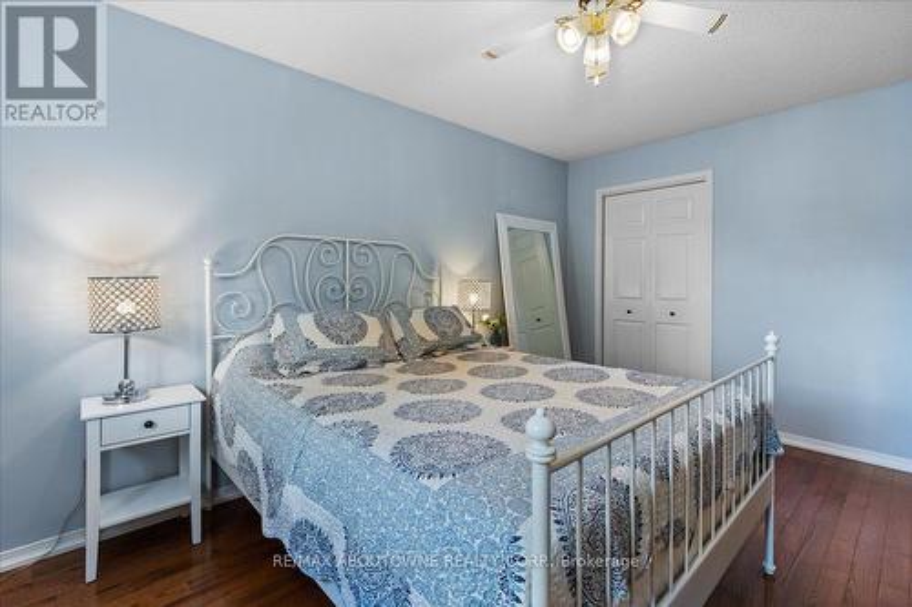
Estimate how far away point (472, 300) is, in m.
3.445
